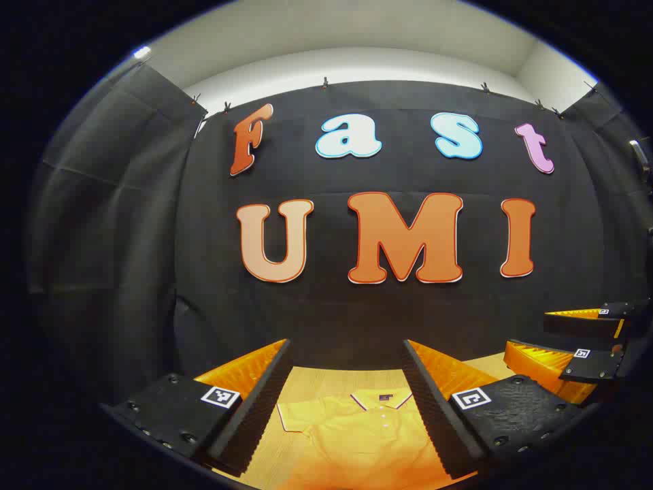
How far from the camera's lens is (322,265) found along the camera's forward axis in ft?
2.434

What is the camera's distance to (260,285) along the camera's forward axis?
79.4 centimetres

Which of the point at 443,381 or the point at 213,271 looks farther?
the point at 213,271

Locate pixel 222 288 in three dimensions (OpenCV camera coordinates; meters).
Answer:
(-0.429, 0.195, 0.800)

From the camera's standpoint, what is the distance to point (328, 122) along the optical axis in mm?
771

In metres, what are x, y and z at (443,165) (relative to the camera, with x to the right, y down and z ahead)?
(0.418, -0.336, 0.659)

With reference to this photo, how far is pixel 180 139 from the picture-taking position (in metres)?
0.809

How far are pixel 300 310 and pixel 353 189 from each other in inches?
20.71

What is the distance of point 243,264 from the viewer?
829 mm

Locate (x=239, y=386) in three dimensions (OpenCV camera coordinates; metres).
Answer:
(-0.048, 0.082, 0.084)

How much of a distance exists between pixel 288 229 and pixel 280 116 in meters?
0.605

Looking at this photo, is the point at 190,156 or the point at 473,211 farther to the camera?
the point at 190,156

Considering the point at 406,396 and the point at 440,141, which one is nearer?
the point at 406,396

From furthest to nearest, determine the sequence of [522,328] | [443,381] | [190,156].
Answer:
1. [190,156]
2. [522,328]
3. [443,381]

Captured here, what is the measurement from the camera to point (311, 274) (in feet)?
2.465

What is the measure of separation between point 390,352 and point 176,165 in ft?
4.315

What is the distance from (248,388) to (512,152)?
1086mm

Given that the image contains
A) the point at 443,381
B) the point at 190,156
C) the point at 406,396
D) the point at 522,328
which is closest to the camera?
the point at 443,381

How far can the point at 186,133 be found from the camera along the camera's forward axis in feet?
2.762

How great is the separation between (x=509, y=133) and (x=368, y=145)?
677mm

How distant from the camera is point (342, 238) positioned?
72.8 centimetres

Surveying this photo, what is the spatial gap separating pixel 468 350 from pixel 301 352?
665mm

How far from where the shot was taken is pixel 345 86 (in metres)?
0.752
